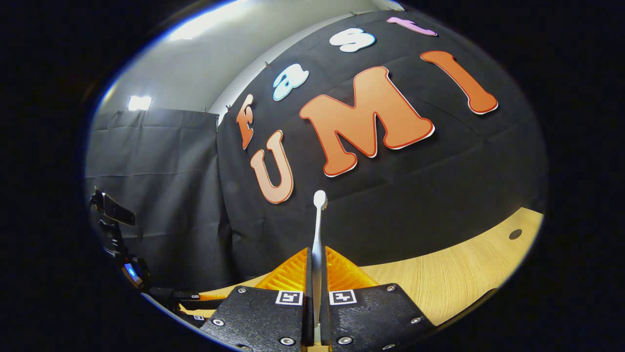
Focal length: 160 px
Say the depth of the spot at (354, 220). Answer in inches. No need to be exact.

18 inches from the camera.

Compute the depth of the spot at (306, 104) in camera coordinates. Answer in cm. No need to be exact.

Close to 53 centimeters.

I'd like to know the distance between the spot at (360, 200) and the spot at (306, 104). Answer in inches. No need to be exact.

About 17 inches.

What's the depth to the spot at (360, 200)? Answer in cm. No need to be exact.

It's 45 centimeters away.

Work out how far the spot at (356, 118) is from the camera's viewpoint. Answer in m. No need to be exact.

Approximately 0.42 meters.

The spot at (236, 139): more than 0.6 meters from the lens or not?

yes

